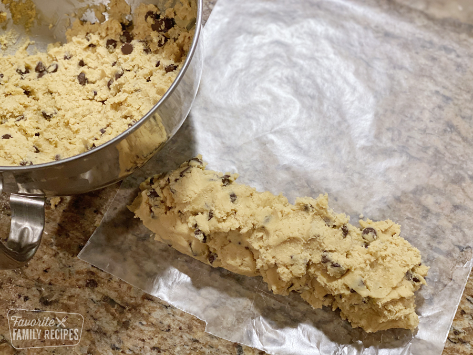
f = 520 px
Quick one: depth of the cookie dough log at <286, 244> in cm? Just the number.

41

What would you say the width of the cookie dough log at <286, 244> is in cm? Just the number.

8

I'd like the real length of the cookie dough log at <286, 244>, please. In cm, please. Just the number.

24

